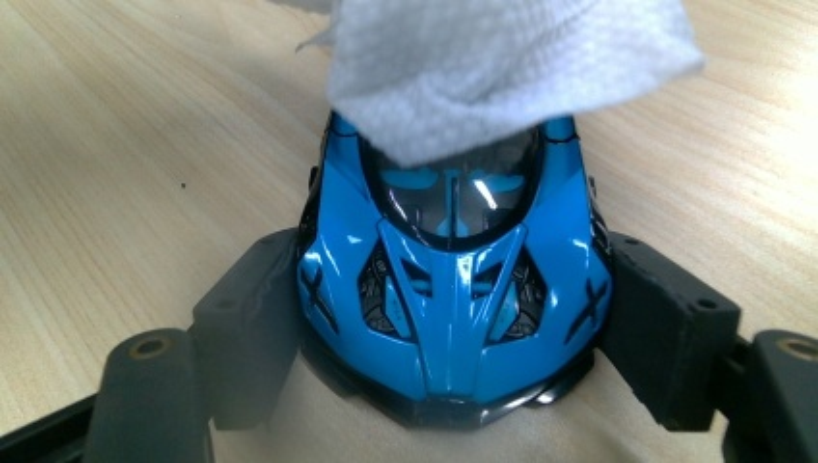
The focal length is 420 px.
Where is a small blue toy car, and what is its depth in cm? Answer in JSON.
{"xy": [452, 253], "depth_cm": 8.7}
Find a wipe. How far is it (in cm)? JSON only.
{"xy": [456, 72], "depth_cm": 8.6}
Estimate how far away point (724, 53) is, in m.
0.156
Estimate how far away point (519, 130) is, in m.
0.091
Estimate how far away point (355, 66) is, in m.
0.084
